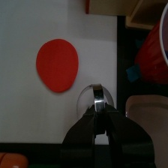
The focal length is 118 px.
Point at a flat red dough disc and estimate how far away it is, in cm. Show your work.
Position in the image: (57, 65)
Edge pixels: (36, 66), (78, 66)
Size in the image = 78 - 36 = 42 px
Physical size ~ 7.7 cm
Distance = focal length * physical size / size in the image = 118 * 7.7 / 42 = 21.6 cm
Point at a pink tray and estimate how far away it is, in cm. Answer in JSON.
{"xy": [158, 123], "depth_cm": 24.0}
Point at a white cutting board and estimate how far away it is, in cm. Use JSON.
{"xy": [28, 112], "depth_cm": 21.3}
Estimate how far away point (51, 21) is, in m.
0.231
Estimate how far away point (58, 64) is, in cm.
21.8
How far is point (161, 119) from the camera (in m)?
0.242
